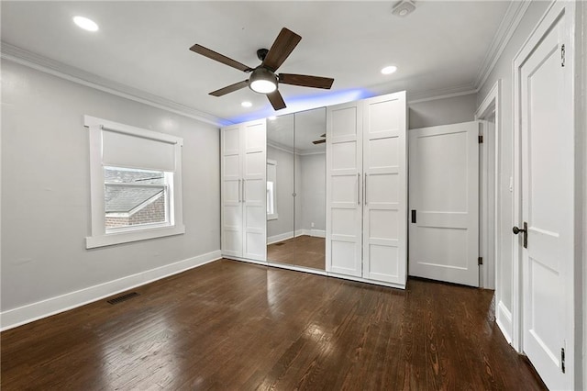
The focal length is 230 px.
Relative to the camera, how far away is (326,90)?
11.1 ft

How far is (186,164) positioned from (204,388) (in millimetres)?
3378

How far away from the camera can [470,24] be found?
205 cm

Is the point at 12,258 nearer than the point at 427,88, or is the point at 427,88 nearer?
the point at 12,258

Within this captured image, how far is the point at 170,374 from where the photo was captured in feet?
5.50

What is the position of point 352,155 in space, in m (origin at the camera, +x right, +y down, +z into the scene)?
(0.86, -0.58, 3.40)

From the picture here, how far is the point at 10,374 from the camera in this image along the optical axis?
67.0 inches

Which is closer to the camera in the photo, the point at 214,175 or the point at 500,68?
the point at 500,68

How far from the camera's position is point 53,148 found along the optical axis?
8.58 feet

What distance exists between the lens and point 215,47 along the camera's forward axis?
239 centimetres

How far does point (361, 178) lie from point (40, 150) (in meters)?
3.81

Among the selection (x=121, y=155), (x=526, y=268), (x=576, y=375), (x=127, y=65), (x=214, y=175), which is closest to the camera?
(x=576, y=375)

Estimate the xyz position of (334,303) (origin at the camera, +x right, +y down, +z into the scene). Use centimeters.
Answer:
(48, 127, 274)

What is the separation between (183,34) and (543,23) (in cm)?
276

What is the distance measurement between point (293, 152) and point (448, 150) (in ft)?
7.49

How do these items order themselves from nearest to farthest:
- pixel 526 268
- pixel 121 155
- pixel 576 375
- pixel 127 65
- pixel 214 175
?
pixel 576 375 → pixel 526 268 → pixel 127 65 → pixel 121 155 → pixel 214 175

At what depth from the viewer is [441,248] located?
3.31m

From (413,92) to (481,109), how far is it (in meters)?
0.92

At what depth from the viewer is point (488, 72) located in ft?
8.80

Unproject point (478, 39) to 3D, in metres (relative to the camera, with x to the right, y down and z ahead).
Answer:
(1.78, -1.51, 2.24)

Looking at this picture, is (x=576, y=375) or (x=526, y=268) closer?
(x=576, y=375)

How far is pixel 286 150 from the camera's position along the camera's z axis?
13.3ft

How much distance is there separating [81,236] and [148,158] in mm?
1316
